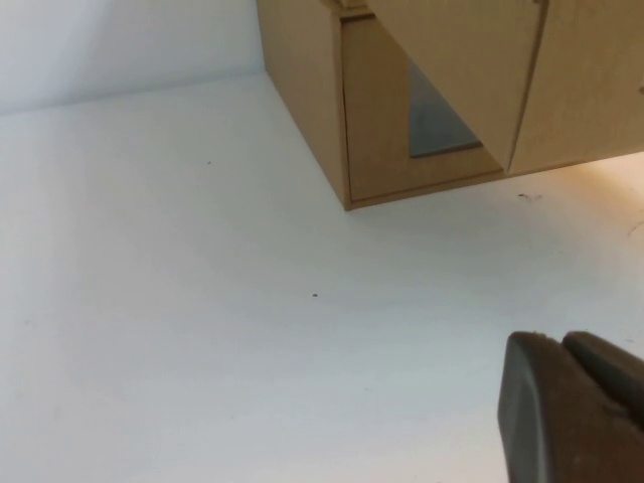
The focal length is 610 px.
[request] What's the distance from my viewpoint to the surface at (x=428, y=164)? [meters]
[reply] 0.437 meters.
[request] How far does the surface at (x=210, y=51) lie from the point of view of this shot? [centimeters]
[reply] 62.3 centimeters.
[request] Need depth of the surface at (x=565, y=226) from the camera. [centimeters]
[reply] 40.9 centimeters.
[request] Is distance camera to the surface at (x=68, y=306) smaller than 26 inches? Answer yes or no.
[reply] Yes.
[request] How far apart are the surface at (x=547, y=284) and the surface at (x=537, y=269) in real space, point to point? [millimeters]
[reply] 15 millimeters.
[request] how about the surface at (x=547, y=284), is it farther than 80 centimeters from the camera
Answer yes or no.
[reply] No.
